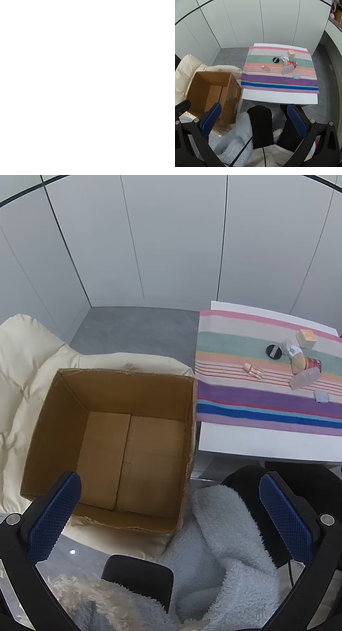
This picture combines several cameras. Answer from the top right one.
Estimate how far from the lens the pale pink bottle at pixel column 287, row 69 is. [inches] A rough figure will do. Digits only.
20
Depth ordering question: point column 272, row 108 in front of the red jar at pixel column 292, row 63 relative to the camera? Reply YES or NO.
NO
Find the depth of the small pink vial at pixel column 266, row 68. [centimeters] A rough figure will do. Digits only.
58
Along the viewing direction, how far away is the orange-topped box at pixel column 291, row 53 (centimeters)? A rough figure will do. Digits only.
57
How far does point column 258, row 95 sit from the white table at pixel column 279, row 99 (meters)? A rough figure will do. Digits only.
0.14
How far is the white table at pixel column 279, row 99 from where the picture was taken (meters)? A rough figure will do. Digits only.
0.49
